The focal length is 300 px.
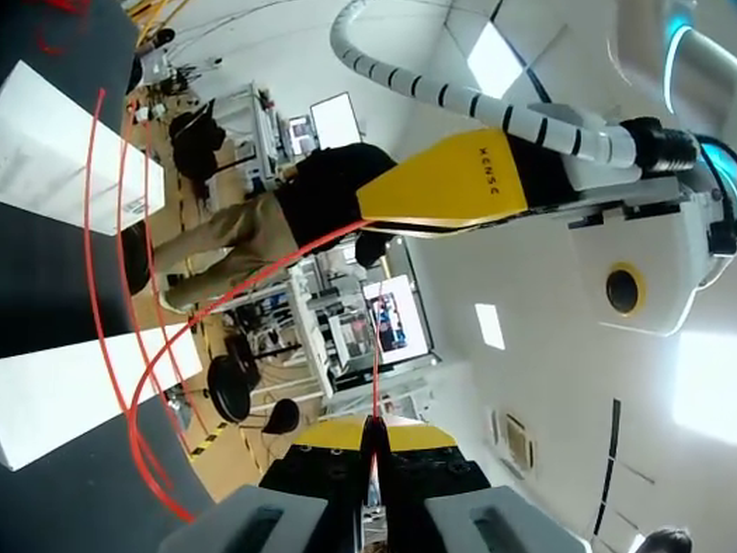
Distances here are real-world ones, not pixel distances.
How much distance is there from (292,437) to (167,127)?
3.133m

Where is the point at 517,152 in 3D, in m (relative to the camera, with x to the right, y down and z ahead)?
(0.043, -0.037, 0.073)

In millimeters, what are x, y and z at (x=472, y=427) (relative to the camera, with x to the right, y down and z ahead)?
(1757, 2551, 4333)

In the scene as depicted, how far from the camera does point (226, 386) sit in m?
1.152

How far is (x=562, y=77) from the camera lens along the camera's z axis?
1.259m

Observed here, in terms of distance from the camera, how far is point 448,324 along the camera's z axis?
5057 mm

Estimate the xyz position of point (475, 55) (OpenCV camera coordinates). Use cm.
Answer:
(92.9, -198.5, 196.7)

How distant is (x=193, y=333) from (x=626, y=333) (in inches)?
110.53

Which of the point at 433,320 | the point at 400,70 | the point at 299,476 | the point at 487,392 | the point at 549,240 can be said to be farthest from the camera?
the point at 433,320

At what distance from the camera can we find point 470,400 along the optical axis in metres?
4.402

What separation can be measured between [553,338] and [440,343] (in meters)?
3.370

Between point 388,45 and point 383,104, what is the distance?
4.030 ft

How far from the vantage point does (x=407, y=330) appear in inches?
84.49

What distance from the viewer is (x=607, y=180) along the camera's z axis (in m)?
0.067

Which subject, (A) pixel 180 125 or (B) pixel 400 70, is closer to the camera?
(B) pixel 400 70

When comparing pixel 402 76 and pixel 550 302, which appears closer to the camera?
pixel 402 76

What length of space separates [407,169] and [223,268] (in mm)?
1434

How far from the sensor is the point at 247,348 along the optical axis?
7.460 ft

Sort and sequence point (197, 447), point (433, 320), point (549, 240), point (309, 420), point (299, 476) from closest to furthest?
point (299, 476)
point (197, 447)
point (549, 240)
point (309, 420)
point (433, 320)

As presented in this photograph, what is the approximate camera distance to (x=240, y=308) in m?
2.508

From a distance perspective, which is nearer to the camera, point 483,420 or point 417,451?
point 417,451

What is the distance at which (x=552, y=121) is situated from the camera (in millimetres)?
61

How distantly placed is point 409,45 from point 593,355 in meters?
3.430
